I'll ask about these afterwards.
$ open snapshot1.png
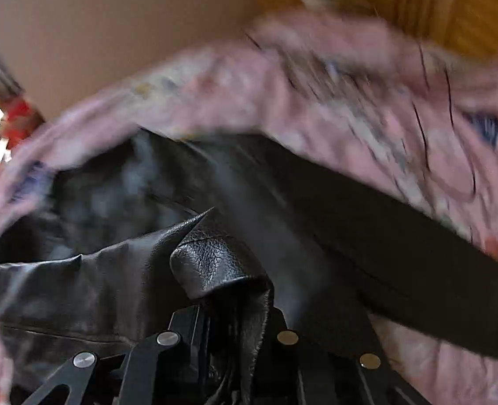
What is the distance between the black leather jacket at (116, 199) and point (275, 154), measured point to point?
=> That's roughly 251 mm.
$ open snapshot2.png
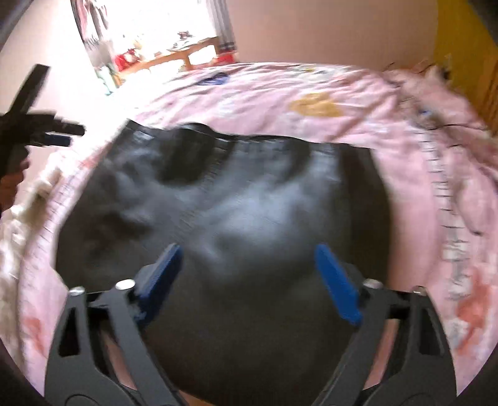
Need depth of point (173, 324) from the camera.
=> That's 147 mm.
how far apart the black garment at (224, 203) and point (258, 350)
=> Roughly 164 mm.
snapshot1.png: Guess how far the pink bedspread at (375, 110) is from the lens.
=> It's 455 mm away.
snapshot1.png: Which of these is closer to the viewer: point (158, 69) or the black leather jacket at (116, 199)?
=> The black leather jacket at (116, 199) is the nearer one.
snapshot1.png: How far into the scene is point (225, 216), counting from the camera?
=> I'd say 350 mm.
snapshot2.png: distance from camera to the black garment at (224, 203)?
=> I'd say 227 mm.
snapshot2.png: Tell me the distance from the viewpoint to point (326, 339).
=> 120 mm, roughly.
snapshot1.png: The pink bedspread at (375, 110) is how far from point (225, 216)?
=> Straight line: 351 mm.
